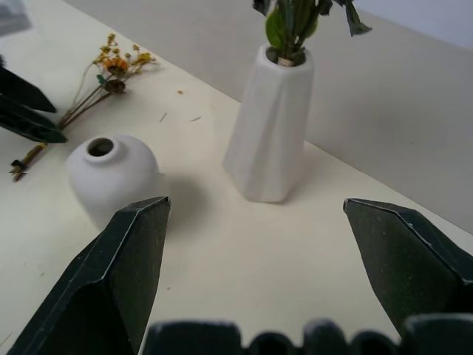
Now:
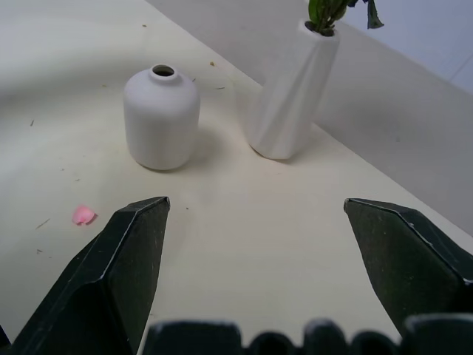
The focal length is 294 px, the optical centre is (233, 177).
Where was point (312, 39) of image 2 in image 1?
[277, 74]
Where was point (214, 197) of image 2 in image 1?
[199, 267]
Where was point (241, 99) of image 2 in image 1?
[223, 128]
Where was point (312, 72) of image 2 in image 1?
[288, 108]
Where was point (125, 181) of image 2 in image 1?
hidden
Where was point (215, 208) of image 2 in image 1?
[200, 282]
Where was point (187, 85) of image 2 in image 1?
[135, 153]
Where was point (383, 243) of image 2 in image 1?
on the gripper
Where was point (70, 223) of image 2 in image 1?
hidden
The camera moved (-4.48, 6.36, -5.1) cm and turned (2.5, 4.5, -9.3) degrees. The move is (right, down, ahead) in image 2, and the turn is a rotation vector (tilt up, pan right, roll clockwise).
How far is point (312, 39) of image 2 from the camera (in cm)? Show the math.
Match in image 1: (277, 74)
Lens distortion: small
Without the rotation = (277, 74) rotated by (-2.5, -4.5, 9.3) degrees = (268, 96)
Parallax in y = 96 - 39 = 57 px
Pixels from centre = 96 - 177 = -81 px
Depth = (focal length × move down - pixels from centre × move ahead) / parallax = (294 × 6.36 - (-81) × (-5.1)) / 57 = (1869.84 - 413.1) / 57 = 1456.74 / 57 = 25.6 cm
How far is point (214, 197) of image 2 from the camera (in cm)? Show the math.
Match in image 1: (199, 267)
Lens distortion: small
Without the rotation = (199, 267) rotated by (-2.5, -4.5, 9.3) degrees = (159, 274)
Parallax in y = 274 - 197 = 77 px
Pixels from centre = 274 - 177 = 97 px
Depth = (focal length × move down - pixels from centre × move ahead) / parallax = (294 × 6.36 - 97 × (-5.1)) / 77 = (1869.84 - (-494.7)) / 77 = 2364.54 / 77 = 30.7 cm
